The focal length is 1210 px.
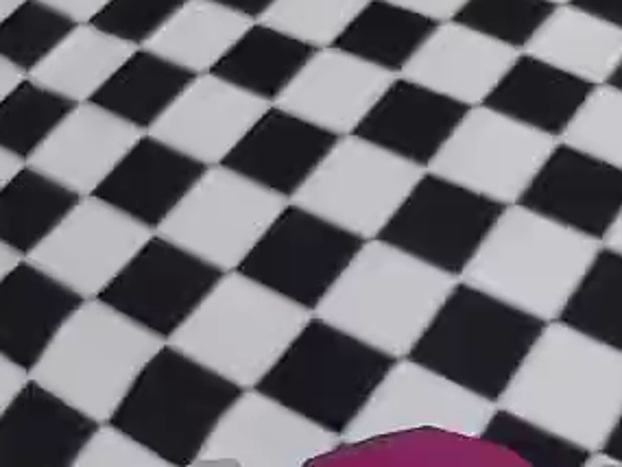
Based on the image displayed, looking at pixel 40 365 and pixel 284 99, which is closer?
pixel 40 365

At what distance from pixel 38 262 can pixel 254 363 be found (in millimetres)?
54

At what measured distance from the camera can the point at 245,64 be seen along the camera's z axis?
27.2cm

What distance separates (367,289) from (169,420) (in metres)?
0.046

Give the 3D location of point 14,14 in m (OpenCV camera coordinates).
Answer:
(-0.079, -0.057, 0.295)

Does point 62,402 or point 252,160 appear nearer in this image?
point 62,402

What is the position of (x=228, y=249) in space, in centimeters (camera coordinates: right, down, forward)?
(-1.7, 0.3, 23.9)

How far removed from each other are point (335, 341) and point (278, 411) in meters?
0.018

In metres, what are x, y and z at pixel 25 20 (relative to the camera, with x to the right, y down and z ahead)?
(-0.075, -0.055, 0.293)

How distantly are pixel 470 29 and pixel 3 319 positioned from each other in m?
0.124

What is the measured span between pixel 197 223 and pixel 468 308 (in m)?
0.059

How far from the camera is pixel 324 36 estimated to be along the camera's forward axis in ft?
0.905

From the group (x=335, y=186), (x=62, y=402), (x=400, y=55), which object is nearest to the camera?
(x=62, y=402)

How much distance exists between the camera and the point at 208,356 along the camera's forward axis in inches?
8.82

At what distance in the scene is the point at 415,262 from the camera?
0.762 feet

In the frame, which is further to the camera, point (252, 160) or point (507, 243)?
point (252, 160)

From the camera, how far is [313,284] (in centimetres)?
23.2

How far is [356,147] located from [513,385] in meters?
0.066

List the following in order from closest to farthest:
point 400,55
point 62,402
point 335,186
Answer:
point 62,402 < point 335,186 < point 400,55

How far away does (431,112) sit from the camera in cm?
25.7

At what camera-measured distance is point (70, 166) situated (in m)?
0.259

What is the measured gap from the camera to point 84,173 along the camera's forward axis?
25.6 cm

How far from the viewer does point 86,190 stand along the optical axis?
25.3 centimetres
